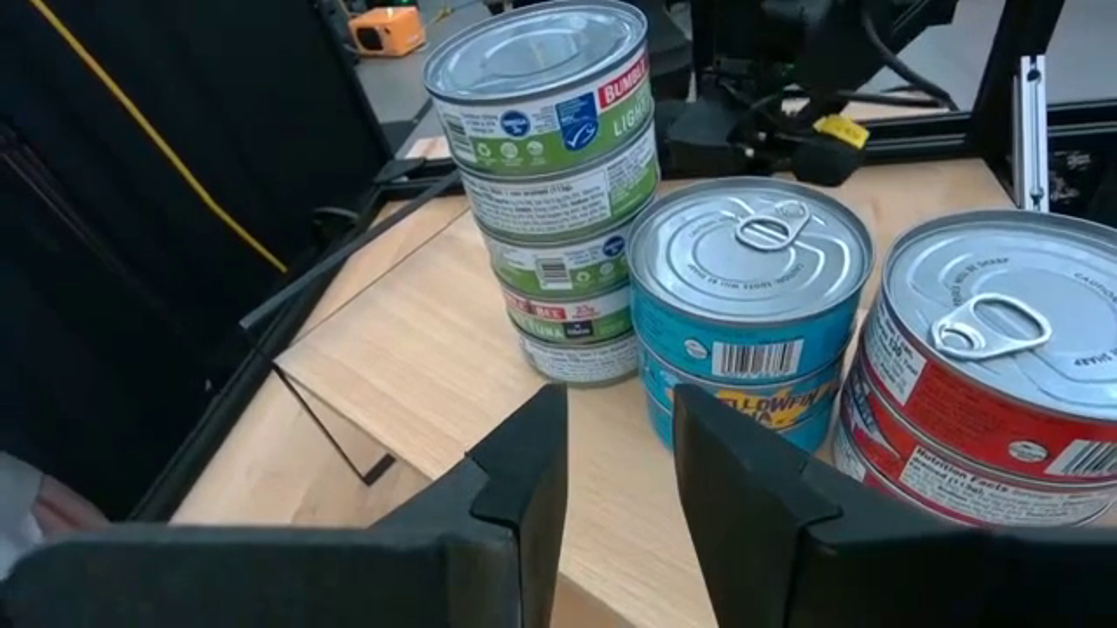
<question>50 millimetres wide hole, the blue-labelled salmon tin seen at (751, 250) pass or not
A. Yes
B. No</question>
<answer>B. No</answer>
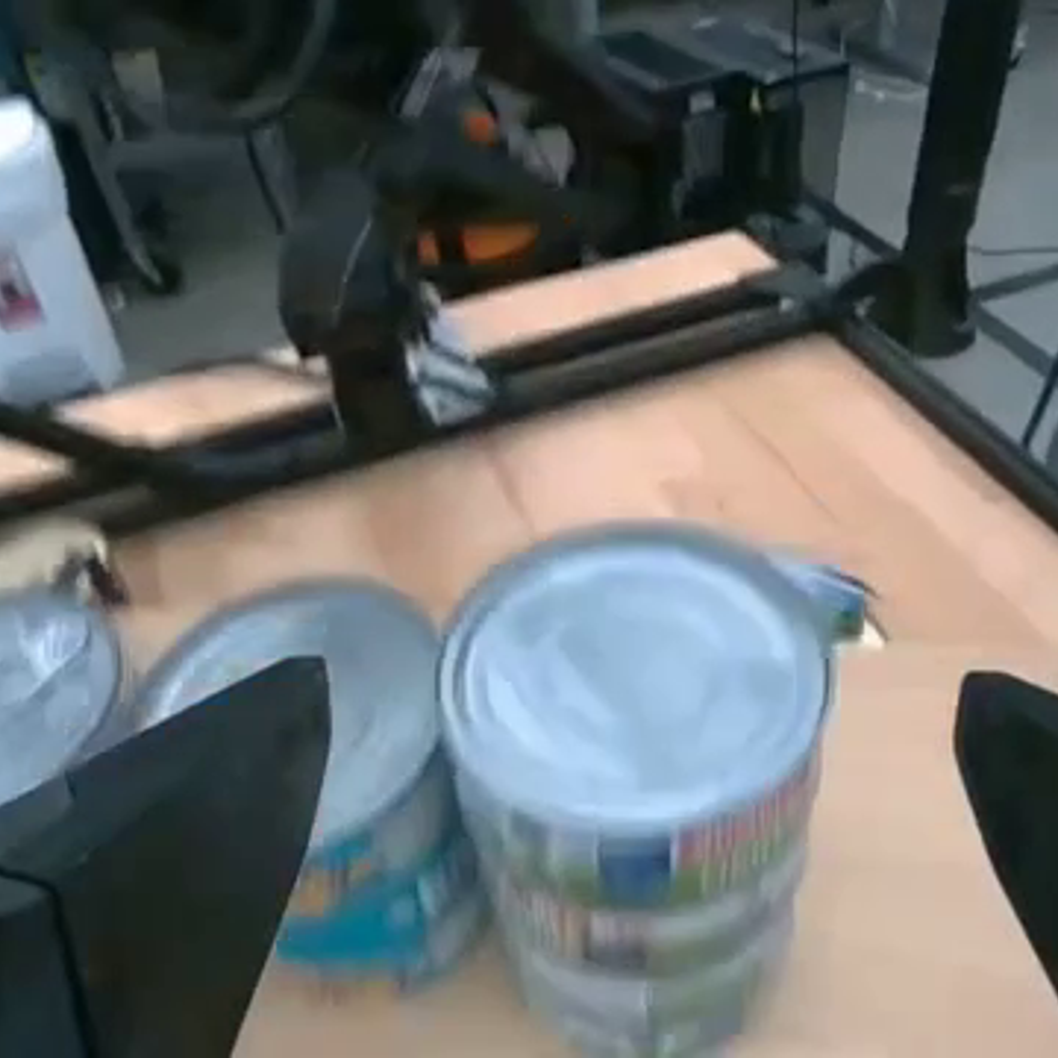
<question>190 millimetres wide hole, the top tin seen at (633, 659) pass or not
A. Yes
B. No</question>
<answer>A. Yes</answer>
